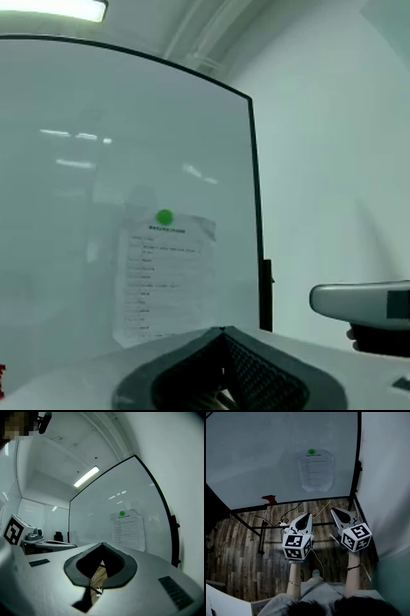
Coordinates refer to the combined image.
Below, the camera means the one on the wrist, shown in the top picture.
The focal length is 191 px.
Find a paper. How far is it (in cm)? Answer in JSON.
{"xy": [163, 278], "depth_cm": 38.1}
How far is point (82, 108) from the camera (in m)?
0.331
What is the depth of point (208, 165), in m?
0.478
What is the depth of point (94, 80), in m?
0.347
